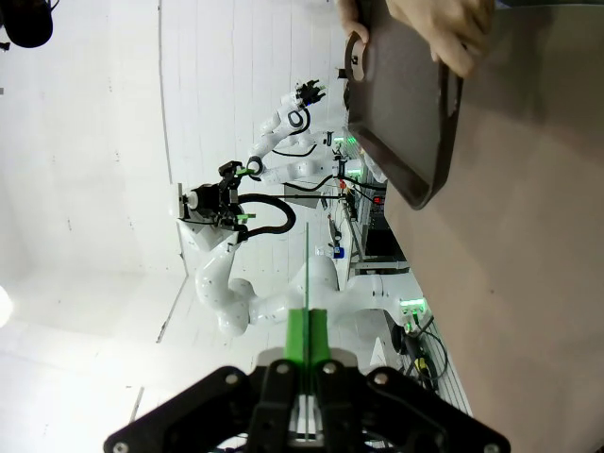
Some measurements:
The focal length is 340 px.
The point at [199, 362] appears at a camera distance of 290 centimeters.
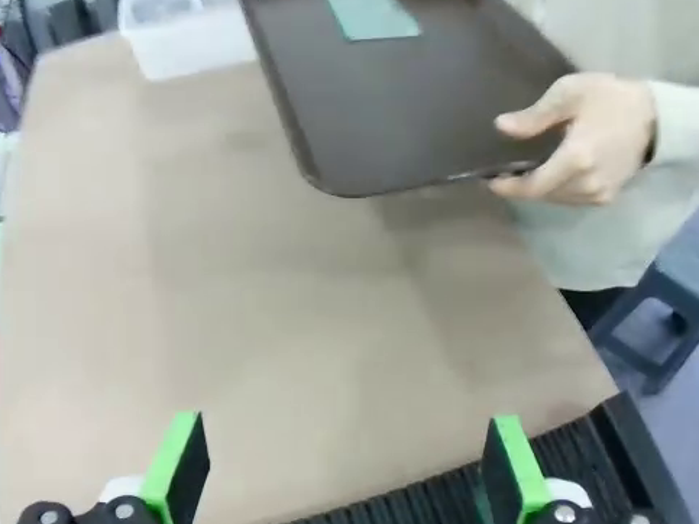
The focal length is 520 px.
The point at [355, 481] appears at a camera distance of 40 centimeters.
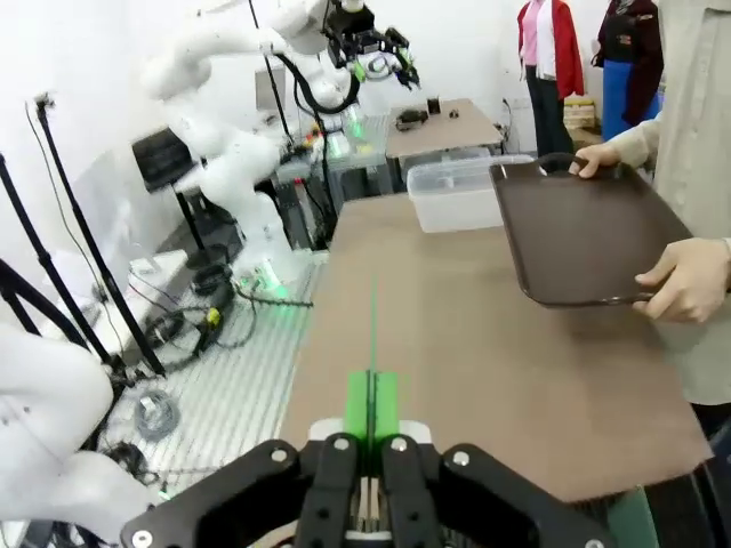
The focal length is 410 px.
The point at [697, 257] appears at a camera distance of 35 centimeters.
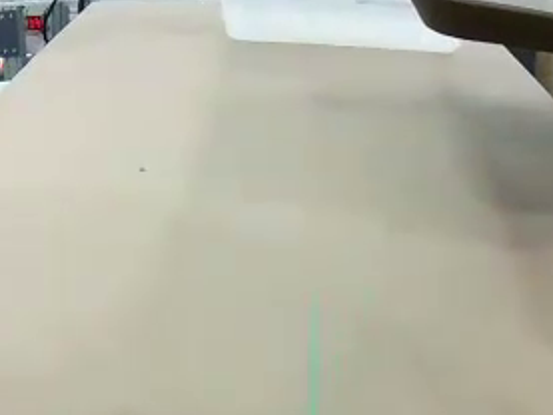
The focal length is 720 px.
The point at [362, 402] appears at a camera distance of 33 centimeters.
